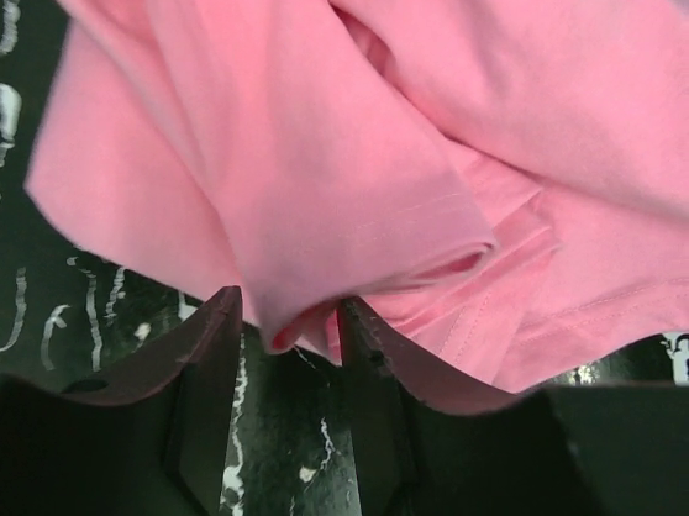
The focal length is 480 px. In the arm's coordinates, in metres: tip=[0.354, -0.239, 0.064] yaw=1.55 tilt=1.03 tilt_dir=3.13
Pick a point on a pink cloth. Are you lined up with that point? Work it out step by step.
Pink cloth: pixel (437, 131)
Where the gripper would land if it went straight down: (290, 307)
Gap right in the picture ~ 0.050 m
Gap up in the picture ~ 0.061 m
Picture right, in the arm's axes = (cos(yaw), sin(yaw)) = (cos(1.55), sin(1.55)) = (0.021, 1.000)
Picture up, in the arm's axes = (-sin(yaw), cos(yaw)) = (-1.000, 0.021)
Move = gap right * picture right + gap up * picture up = 0.050 * (0.021, 1.000) + 0.061 * (-1.000, 0.021) = (-0.060, 0.051) m
Goal = tip + move = (0.354, -0.239) + (-0.060, 0.051) = (0.294, -0.188) m
Distance to move = sqrt((-0.060)**2 + 0.051**2) = 0.079 m
Lined up (within 0.02 m)? 0.079 >= 0.02, so no
